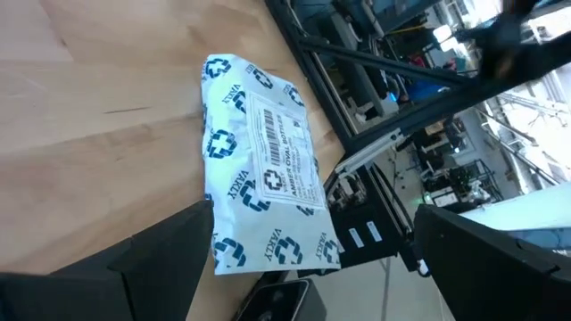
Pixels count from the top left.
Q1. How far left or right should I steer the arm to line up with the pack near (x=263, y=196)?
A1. Left 29mm

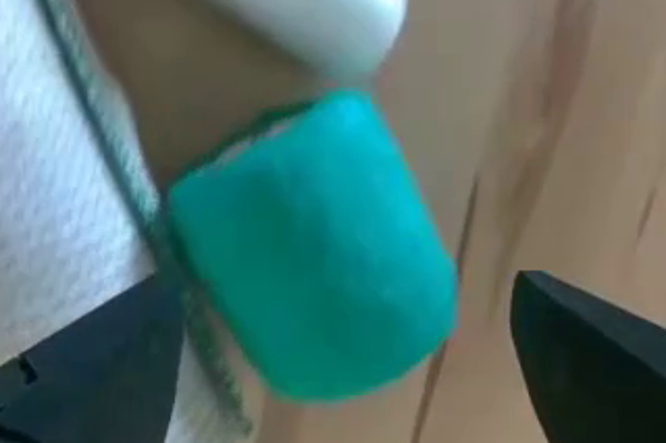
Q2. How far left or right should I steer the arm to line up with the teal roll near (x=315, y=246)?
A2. Left 8mm

